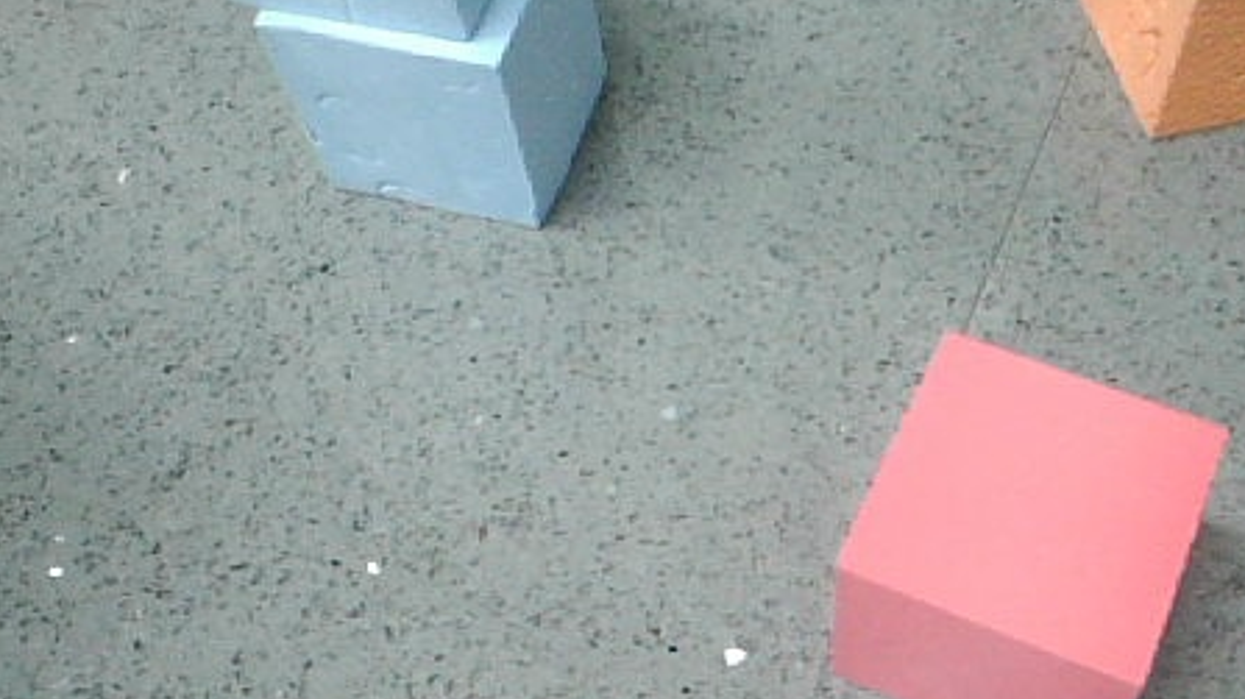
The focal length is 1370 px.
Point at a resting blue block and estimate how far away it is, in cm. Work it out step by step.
Pixel: (466, 129)
Edges: (318, 150), (600, 39)
Span in pixels = sqrt((600 - 318)**2 + (150 - 39)**2) = 303 px
Actual span ~ 8.0 cm
Depth = focal length * actual span / span in pixels = 1370 * 8.0 / 303 = 36.2 cm
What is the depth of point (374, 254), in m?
0.370
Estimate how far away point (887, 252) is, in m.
0.371
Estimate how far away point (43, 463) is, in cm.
33.8
